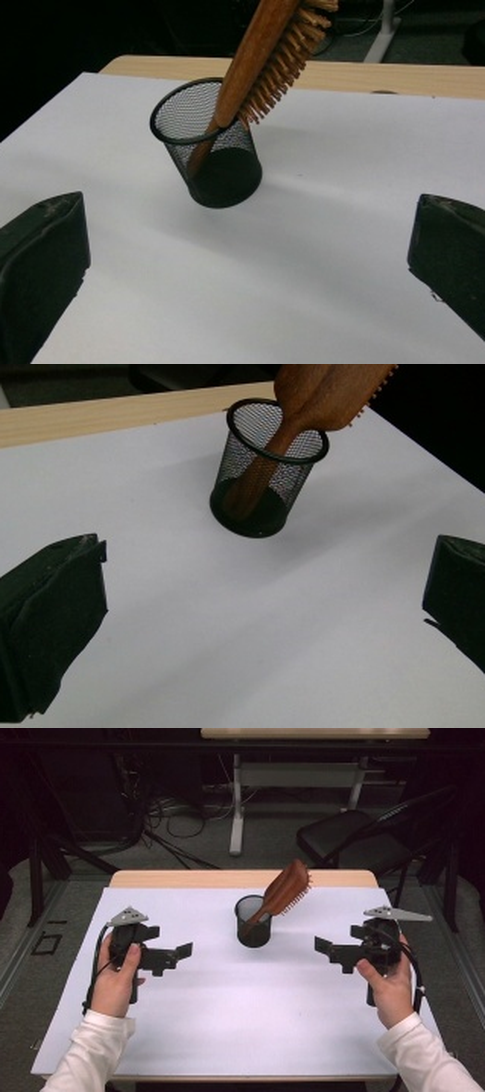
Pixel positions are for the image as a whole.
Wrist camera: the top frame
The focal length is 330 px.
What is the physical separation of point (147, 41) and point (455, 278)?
1.749 metres

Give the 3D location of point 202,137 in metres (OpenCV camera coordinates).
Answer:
(-0.032, -0.036, 0.261)

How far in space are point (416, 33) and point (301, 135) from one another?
1554 mm

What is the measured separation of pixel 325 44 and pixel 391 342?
1.712 metres

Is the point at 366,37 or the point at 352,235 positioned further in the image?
the point at 366,37

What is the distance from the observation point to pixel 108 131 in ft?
1.554

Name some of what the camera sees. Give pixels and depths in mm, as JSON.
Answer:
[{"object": "cup", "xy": [212, 143], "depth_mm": 272}]

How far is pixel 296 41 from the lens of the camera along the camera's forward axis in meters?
0.188

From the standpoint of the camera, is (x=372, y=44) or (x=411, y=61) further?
(x=372, y=44)

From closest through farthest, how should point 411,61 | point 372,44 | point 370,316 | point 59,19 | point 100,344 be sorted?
point 370,316 < point 100,344 < point 59,19 < point 411,61 < point 372,44

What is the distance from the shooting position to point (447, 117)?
1.129 feet

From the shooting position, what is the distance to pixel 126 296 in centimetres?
29.3

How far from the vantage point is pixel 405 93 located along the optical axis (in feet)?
1.360

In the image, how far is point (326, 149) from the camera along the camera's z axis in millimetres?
354

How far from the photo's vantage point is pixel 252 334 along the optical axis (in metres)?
0.251

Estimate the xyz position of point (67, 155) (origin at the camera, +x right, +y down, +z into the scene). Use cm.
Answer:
(-25.4, -3.8, 45.8)

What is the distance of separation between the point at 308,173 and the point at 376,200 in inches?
2.72

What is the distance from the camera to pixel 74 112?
532mm
